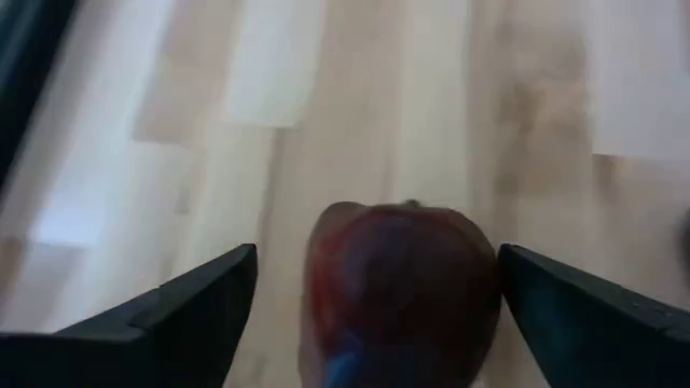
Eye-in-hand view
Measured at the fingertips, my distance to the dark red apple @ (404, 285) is 0.8in.
